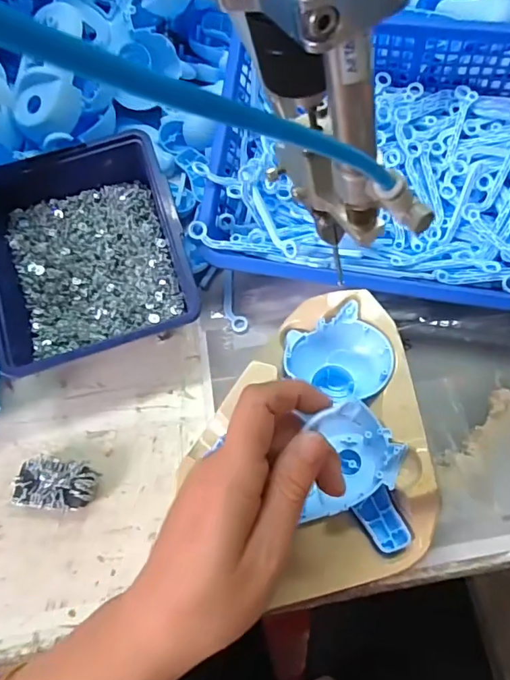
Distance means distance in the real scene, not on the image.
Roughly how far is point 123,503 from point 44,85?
13.36 inches

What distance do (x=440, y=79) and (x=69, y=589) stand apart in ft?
1.574

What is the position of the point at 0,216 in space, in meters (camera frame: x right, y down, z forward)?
(-0.199, -0.097, 0.388)

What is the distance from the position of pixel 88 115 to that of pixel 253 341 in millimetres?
244

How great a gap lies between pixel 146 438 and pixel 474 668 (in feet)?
1.100

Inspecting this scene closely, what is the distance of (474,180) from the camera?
0.362m

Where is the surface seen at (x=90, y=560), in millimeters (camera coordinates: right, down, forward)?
(-111, 149, 342)

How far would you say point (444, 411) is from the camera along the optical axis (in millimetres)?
354

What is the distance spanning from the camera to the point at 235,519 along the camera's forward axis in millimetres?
211

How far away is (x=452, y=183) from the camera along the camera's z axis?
0.373m

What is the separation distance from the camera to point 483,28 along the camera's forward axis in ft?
1.134

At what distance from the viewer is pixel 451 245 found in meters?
0.372

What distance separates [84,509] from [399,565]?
8.44 inches

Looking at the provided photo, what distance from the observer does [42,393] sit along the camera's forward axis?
0.389m

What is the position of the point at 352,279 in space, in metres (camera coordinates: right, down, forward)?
(0.075, -0.047, 0.364)

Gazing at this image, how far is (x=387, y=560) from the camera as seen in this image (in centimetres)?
29.1

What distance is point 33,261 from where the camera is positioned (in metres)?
0.386

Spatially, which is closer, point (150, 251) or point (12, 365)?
point (12, 365)

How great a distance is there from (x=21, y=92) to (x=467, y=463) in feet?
1.505
